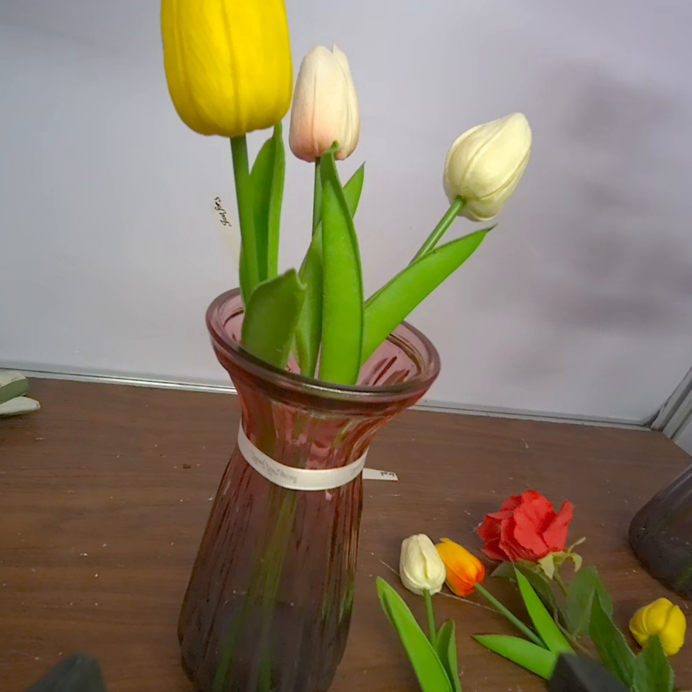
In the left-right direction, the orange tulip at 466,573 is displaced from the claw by 11.7 centimeters to the right.
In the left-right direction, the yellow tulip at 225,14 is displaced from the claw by 2.4 centimeters to the left.
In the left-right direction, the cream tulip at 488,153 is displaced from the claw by 7.5 centimeters to the right.
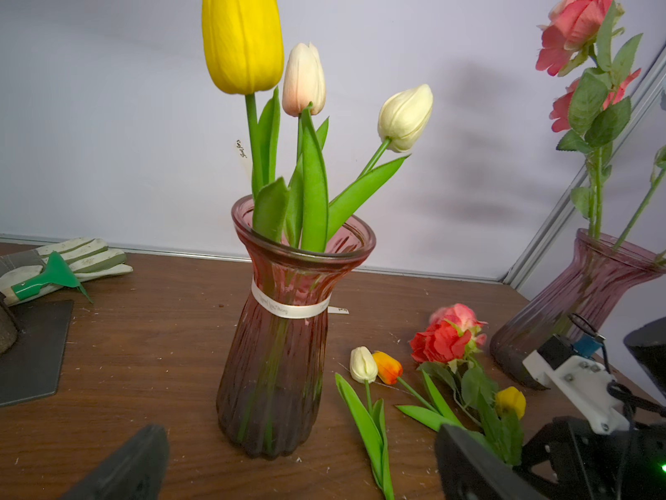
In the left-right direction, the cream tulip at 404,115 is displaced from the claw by 7.6 centimeters to the right.
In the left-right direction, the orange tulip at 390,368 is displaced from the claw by 12.3 centimeters to the right.
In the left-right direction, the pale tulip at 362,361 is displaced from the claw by 8.5 centimeters to the right.
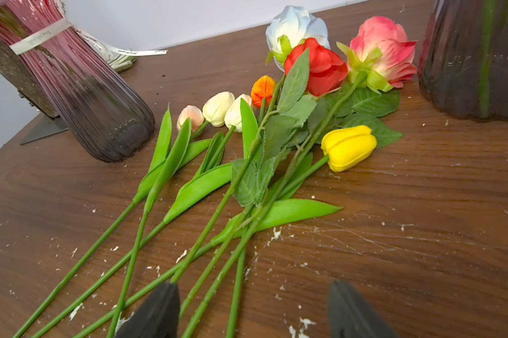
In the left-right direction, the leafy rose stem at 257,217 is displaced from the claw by 1.3 centimeters to the right.
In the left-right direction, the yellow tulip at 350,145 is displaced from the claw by 9.1 centimeters to the right.
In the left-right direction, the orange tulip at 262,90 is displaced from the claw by 2.5 centimeters to the right.
